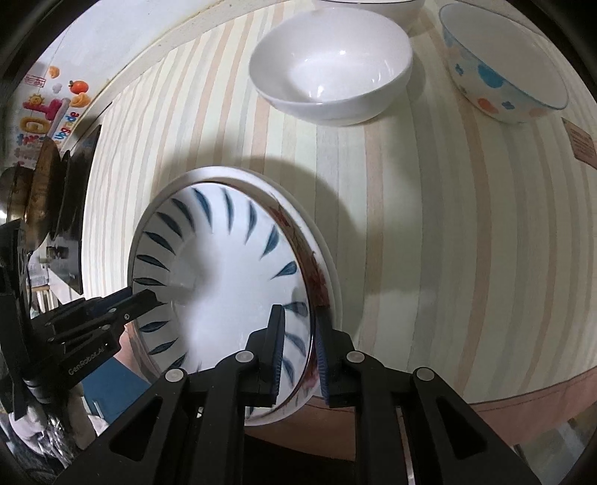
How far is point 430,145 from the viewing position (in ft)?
0.449

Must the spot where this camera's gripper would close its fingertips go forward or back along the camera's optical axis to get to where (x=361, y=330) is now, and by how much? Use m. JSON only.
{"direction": "forward", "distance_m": 0.029}

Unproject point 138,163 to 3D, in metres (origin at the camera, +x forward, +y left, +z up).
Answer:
(0.249, 0.226, 0.128)

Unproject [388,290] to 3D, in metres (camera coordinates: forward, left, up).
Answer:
(0.152, -0.063, -0.025)

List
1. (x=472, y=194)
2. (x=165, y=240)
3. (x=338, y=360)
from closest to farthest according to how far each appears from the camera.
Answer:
(x=338, y=360) < (x=472, y=194) < (x=165, y=240)

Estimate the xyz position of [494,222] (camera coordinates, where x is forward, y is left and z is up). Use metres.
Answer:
(0.123, -0.144, 0.024)

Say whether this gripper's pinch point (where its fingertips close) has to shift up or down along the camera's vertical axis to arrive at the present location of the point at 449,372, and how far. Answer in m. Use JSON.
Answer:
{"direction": "down", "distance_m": 0.055}

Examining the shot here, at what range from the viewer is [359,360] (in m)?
0.071

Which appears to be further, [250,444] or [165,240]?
[250,444]

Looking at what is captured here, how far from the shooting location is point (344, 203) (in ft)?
0.527

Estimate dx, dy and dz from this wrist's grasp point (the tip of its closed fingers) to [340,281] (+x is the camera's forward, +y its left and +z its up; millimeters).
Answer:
(33, -29, 18)

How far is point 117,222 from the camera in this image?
0.265 m

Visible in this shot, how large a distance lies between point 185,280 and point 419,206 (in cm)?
18.4

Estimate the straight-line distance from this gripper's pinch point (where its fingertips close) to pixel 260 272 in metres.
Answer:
0.037

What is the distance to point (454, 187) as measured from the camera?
0.133 m

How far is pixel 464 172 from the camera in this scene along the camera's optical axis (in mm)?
129

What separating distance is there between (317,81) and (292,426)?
32.1 centimetres

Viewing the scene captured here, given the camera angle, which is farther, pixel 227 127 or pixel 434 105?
pixel 227 127

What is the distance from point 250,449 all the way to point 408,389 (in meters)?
0.240

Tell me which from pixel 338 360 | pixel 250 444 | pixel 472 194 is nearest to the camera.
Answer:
pixel 338 360

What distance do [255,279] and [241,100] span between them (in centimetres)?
17.9

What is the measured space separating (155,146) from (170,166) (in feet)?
0.192

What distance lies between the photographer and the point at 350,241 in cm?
16.0

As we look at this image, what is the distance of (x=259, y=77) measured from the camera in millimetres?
135

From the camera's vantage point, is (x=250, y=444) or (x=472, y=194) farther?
(x=250, y=444)

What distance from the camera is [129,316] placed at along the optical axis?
14.5cm

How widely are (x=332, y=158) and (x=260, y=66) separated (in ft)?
0.325
